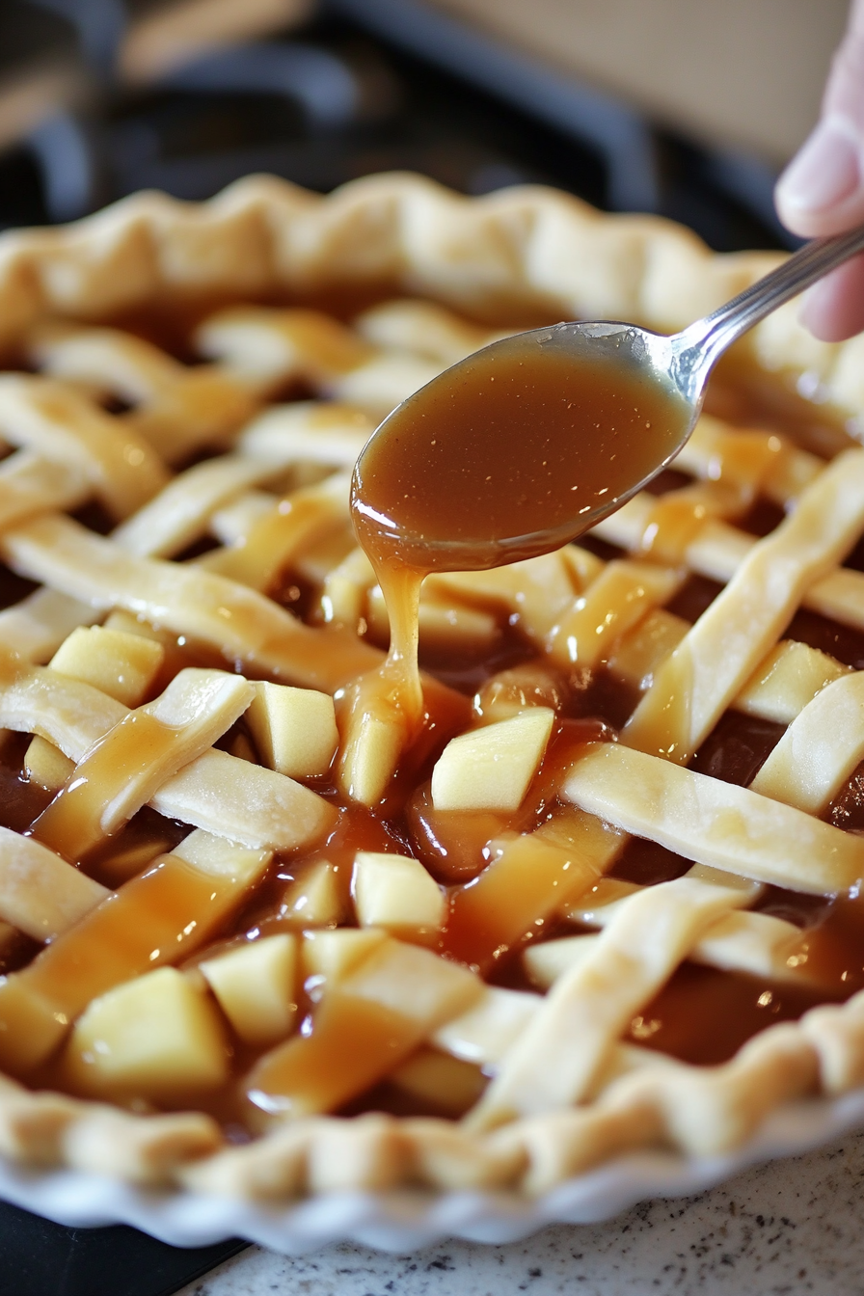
the surface at (692, 986) camera range	453 mm
the surface at (195, 1012) depth (from camera)	437 mm
point-to-point distance the apple chunk near (148, 1042)–the surface at (133, 929)	31 mm
the apple chunk near (148, 1042) depth estimate	435 mm
measured depth of the surface at (133, 929)	457 mm
